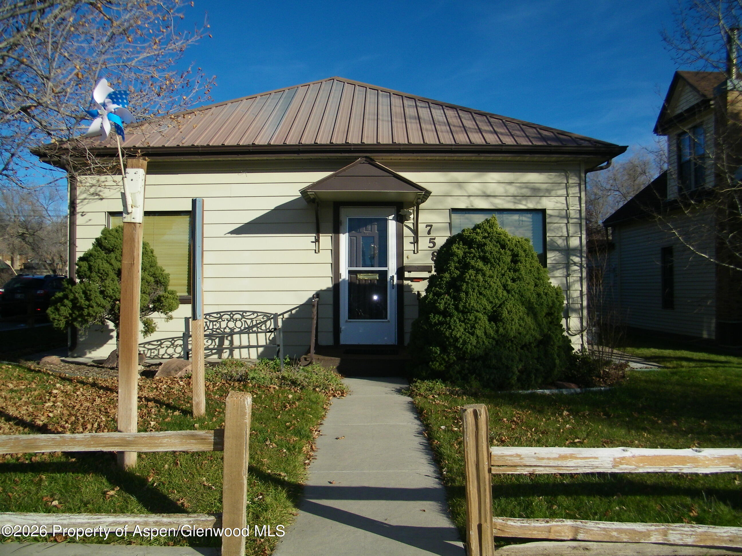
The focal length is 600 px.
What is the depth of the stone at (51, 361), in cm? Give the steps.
Opposite edges: (39, 361), (61, 361)
Physical span ~ 29.5 cm
Apparent span = 61 - 39 = 22 px
Distance from the camera = focal length * physical span / apparent span = 600 * 29.5 / 22 = 804.5 cm
